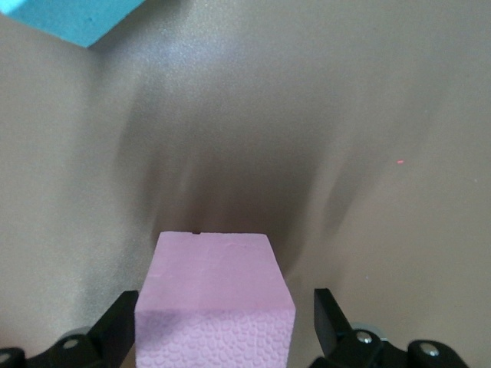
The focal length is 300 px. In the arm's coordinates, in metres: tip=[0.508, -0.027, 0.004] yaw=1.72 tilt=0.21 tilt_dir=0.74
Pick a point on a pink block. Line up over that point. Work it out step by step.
Pink block: at (215, 307)
Going straight down, the gripper lands at: (226, 279)
Offset right in the picture ≈ -0.007 m
Offset up in the picture ≈ 0.029 m, after correcting for the viewing angle (in raw pixels, the point is below the landing spot)
Picture right, in the arm's axes = (cos(yaw), sin(yaw)) = (cos(1.72), sin(1.72)) = (-0.149, 0.989)
Picture up, in the arm's axes = (-sin(yaw), cos(yaw)) = (-0.989, -0.149)
Move = offset right · picture right + offset up · picture up = -0.007 · (-0.149, 0.989) + 0.029 · (-0.989, -0.149) = (-0.028, -0.011) m
Goal = tip + move = (0.508, -0.027) + (-0.028, -0.011) = (0.480, -0.038) m
Length of the move = √((-0.028)² + (-0.011)²) = 0.030 m
Lined up before moving (within 0.02 m)? 0.030 ≥ 0.02, so no
